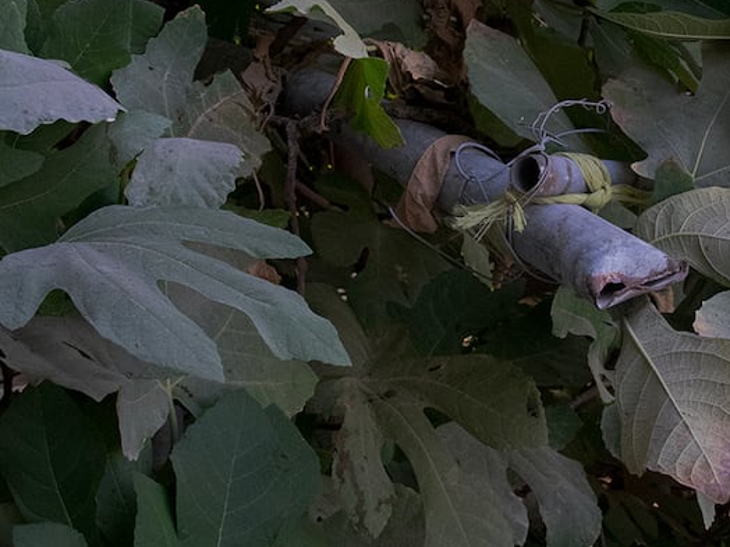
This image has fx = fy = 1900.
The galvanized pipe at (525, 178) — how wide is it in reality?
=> The width of the galvanized pipe at (525, 178) is 43 mm.
